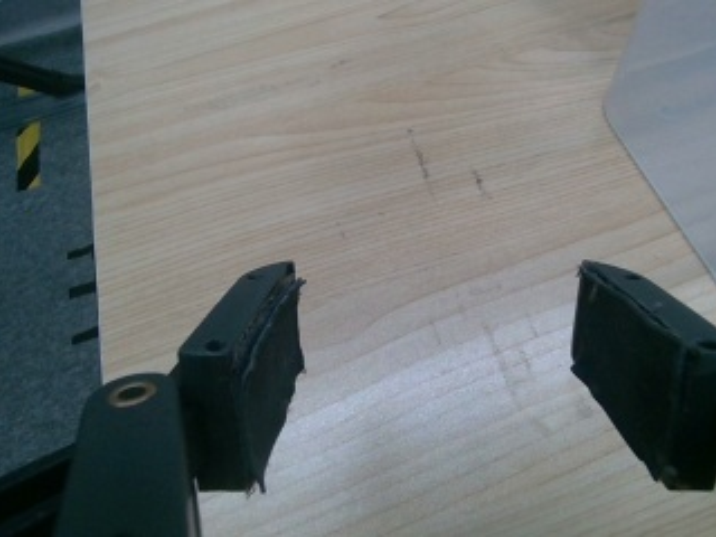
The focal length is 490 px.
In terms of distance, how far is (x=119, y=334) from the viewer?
202mm

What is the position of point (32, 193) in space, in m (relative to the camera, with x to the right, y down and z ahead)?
(-0.673, -0.156, 1.044)

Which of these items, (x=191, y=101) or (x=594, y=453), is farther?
(x=191, y=101)

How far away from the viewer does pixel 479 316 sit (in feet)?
0.604

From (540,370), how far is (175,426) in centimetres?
14.3

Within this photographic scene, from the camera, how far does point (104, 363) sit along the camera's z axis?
198mm

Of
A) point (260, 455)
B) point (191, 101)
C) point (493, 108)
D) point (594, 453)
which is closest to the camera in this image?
point (260, 455)

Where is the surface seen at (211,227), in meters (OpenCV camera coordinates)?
(-0.064, -0.018, 0.219)

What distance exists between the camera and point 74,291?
3.038ft

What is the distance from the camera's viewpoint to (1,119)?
114.5 centimetres

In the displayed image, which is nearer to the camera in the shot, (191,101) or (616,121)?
(616,121)

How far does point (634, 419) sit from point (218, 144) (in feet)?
0.700

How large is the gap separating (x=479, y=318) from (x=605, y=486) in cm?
6.9

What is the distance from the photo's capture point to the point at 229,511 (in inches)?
6.60

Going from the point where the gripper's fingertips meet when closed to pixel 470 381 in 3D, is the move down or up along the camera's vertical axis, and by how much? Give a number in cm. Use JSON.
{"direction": "down", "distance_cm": 3.4}

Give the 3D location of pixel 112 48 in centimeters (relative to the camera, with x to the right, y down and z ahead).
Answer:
(-13.6, -12.3, 27.8)

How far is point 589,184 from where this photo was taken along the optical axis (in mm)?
202

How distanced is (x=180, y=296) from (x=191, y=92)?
4.51 inches

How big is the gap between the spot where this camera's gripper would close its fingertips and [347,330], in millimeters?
81

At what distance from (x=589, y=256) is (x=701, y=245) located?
0.042 m

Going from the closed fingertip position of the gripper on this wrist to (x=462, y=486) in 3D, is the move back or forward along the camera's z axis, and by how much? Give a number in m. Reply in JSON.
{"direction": "forward", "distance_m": 0.047}

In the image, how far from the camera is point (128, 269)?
8.47 inches

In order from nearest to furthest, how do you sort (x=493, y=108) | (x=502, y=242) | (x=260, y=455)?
(x=260, y=455) < (x=502, y=242) < (x=493, y=108)

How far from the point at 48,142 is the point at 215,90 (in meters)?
1.058

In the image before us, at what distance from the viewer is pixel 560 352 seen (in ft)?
0.571

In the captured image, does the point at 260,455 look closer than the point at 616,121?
Yes

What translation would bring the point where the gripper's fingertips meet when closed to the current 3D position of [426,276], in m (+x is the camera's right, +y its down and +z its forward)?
(0.011, -0.004, 0.082)
